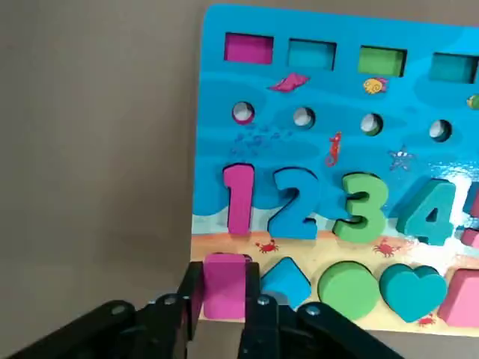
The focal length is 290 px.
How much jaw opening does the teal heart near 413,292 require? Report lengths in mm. It's about 36 mm across.
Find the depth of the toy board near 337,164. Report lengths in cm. 15.7 cm, roughly.
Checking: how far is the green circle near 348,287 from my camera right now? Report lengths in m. I'd say 0.165 m.
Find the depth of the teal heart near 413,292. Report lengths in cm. Roughly 16.6 cm.
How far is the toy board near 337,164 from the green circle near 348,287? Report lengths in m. Just about 0.071 m.
